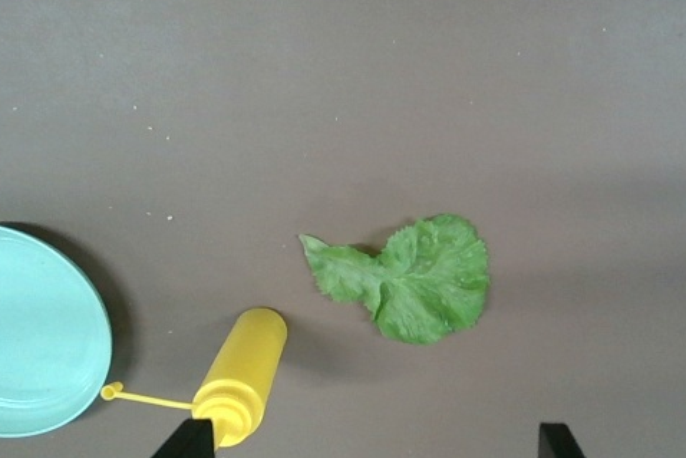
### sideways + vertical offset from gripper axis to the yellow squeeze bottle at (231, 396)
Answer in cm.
left 11.2 centimeters, then down 7.4 centimeters

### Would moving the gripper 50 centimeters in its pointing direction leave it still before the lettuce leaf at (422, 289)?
no

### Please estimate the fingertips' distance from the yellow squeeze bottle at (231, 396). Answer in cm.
24.2 centimeters

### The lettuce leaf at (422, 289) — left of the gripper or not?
no

